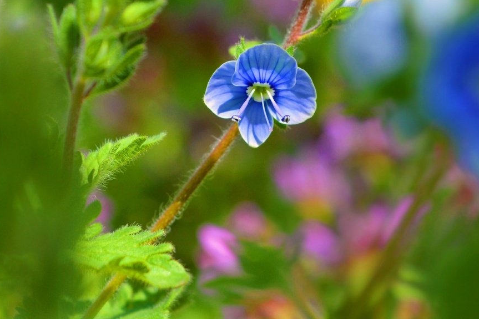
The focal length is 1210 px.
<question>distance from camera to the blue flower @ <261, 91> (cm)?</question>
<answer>11.9 centimetres</answer>
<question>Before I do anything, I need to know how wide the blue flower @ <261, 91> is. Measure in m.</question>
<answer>0.011 metres</answer>
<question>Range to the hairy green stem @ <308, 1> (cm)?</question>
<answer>11.4 centimetres</answer>
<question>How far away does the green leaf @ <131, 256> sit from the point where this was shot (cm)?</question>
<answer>10.9 centimetres</answer>
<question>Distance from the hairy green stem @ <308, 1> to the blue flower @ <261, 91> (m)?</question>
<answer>0.011 metres</answer>
